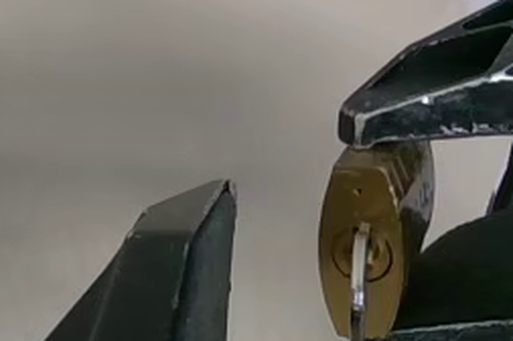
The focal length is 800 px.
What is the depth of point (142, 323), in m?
0.07
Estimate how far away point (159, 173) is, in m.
0.24
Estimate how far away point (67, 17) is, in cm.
22.6
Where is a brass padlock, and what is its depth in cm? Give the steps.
Position in the image: (378, 208)
Edges: (320, 234), (418, 251)
Size in pixels = sqrt((418 - 320)^2 + (251 - 234)^2) = 99 px
Actual size ≈ 1.3 cm
Distance = focal length * actual size / size in pixels = 800 * 1.3 / 99 = 10.5 cm
